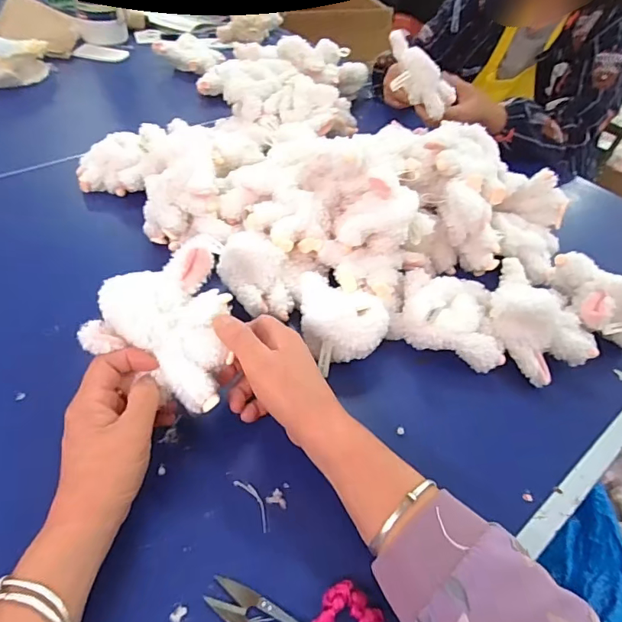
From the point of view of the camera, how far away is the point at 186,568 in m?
0.334

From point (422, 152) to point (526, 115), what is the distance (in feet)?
0.965

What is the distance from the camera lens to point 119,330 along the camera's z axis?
1.212 feet

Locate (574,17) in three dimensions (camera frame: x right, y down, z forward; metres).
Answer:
(0.470, -0.523, 0.818)

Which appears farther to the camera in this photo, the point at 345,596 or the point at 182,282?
the point at 182,282

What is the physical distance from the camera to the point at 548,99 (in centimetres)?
88.6

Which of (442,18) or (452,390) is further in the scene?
(442,18)

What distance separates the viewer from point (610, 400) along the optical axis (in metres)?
0.469

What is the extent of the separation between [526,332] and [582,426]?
0.338ft

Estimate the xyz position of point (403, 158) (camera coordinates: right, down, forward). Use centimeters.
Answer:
(12.0, -19.7, 59.3)

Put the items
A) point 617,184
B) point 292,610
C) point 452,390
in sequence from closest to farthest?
point 292,610
point 452,390
point 617,184

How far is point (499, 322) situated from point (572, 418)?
0.115 meters

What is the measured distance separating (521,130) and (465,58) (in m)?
0.326

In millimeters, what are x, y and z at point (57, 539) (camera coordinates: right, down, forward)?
(-162, 146, 294)

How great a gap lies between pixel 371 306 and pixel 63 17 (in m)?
1.030

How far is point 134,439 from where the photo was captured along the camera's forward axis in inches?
13.09

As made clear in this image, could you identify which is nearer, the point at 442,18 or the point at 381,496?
the point at 381,496

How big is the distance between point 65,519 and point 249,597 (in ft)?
0.449

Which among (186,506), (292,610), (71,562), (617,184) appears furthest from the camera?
(617,184)

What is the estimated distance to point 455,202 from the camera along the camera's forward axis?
51.7cm

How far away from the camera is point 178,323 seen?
376mm

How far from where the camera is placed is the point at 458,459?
1.364 ft

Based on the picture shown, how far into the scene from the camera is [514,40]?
0.890 m
